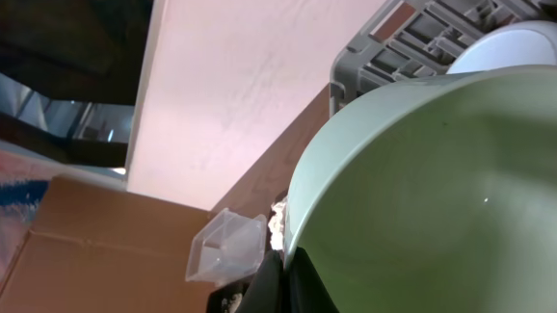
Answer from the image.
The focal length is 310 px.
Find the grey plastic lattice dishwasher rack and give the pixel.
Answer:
408,37
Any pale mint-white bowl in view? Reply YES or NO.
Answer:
YES
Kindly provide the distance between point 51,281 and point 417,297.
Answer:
about 125.1 centimetres
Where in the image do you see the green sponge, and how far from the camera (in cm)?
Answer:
not visible
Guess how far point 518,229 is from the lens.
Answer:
about 13.7 centimetres
